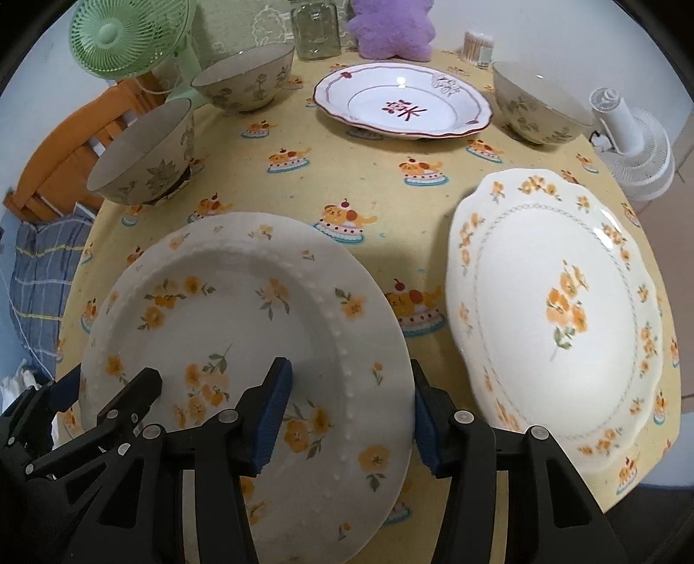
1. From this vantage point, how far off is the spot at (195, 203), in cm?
20.2 cm.
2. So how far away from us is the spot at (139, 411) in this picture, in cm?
10.0 cm.
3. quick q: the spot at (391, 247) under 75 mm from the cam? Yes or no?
No.
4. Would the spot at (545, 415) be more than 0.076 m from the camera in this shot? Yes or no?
Yes.
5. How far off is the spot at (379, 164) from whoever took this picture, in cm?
19.9 cm.
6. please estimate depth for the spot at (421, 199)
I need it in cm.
18.4 cm.
